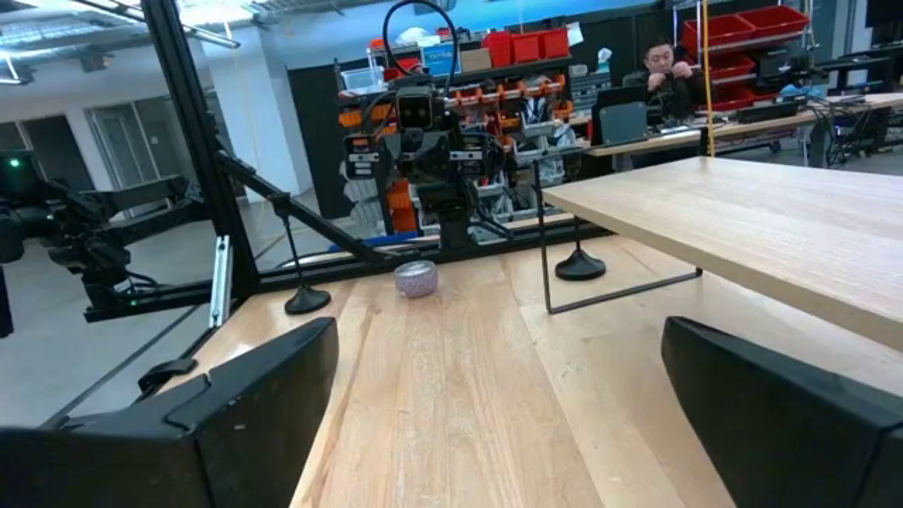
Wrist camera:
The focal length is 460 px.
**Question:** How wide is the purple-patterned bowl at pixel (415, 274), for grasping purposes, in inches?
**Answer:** 2.3 inches

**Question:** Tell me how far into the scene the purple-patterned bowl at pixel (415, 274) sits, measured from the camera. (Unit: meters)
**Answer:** 0.632 meters

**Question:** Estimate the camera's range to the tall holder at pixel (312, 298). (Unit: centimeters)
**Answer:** 67.9 centimeters

